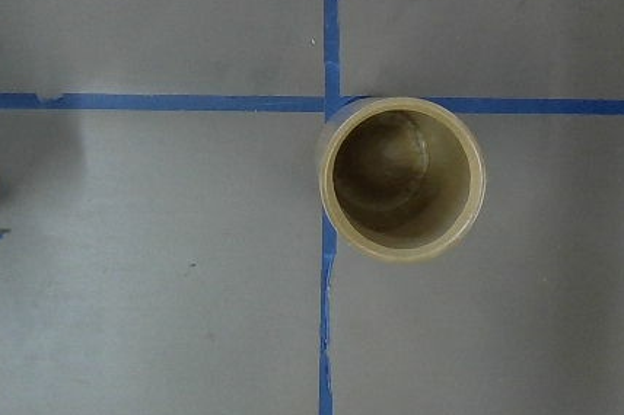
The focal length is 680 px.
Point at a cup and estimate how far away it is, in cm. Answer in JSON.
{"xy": [401, 165], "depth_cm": 44.5}
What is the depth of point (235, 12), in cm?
43.3
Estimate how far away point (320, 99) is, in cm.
44.7
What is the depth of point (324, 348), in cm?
48.2
